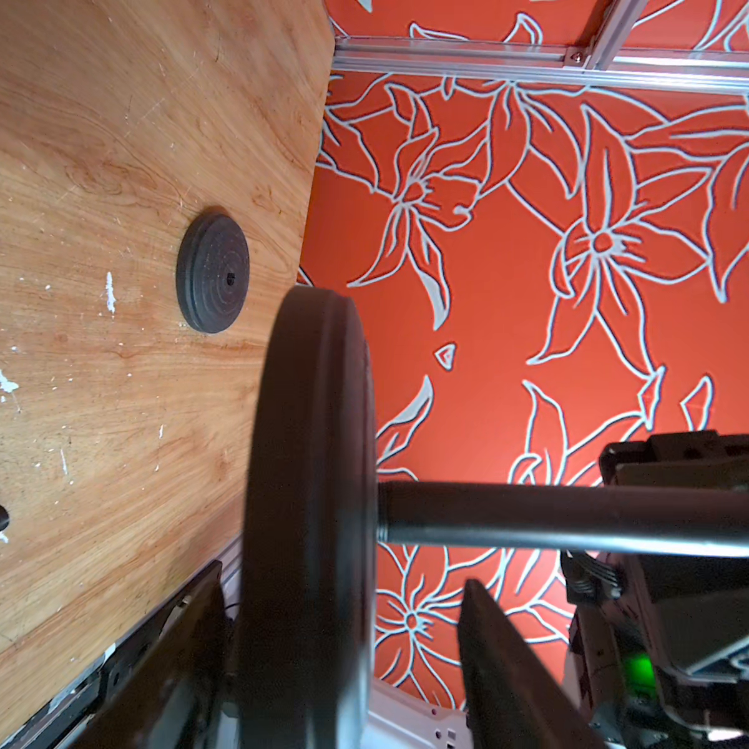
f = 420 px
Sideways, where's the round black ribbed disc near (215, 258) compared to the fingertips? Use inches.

left 4.6

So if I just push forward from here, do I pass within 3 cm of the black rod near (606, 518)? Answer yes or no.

no

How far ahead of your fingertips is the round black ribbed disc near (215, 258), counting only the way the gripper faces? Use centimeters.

33.1

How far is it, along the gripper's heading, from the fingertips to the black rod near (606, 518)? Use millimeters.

18

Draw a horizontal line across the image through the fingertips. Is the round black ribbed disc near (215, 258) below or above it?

above

